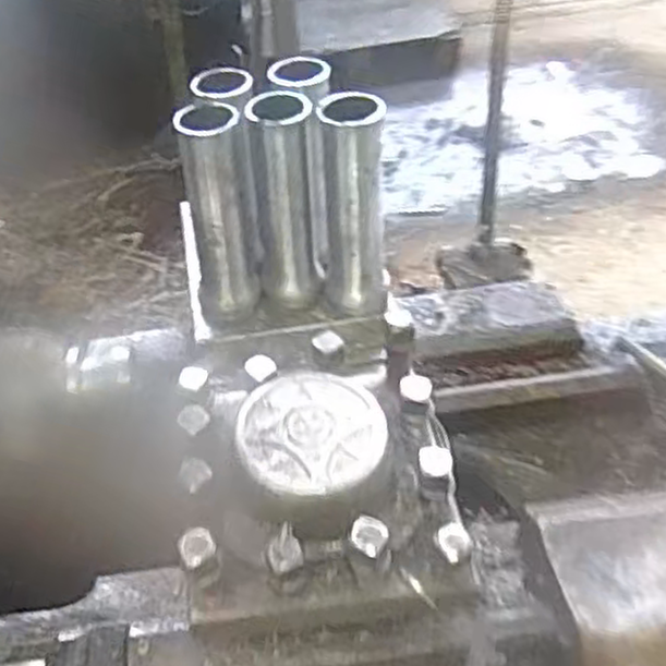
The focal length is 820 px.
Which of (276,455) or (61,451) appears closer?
(276,455)

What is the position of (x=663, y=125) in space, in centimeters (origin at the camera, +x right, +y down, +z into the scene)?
(96.6, -61.6, 252.3)

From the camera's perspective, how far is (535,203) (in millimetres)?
2347

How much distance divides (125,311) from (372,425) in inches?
55.00

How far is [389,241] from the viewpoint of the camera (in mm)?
2165

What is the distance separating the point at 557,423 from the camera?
846 millimetres

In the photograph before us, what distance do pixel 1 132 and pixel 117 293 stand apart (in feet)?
1.951

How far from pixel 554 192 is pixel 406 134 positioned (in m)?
0.488

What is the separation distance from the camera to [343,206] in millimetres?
674

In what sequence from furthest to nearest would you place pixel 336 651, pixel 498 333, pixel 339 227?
pixel 498 333 > pixel 339 227 > pixel 336 651

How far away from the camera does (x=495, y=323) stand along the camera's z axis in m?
0.801

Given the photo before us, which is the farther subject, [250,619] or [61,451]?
[61,451]

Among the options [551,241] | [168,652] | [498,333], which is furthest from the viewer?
[551,241]

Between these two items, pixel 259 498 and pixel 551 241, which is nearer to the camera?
pixel 259 498

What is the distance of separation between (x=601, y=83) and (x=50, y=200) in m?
1.749

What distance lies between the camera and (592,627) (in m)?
0.491

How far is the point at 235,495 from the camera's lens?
0.437 meters

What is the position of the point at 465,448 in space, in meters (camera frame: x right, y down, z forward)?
(0.127, 0.111, 0.824)

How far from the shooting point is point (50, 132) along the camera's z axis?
2.139 meters

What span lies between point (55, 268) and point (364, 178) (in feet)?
4.532

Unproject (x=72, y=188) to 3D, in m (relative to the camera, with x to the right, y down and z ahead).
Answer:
(-0.718, -0.401, 2.182)

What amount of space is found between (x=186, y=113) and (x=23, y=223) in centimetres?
159.8

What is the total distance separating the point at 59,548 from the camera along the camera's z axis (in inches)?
32.23
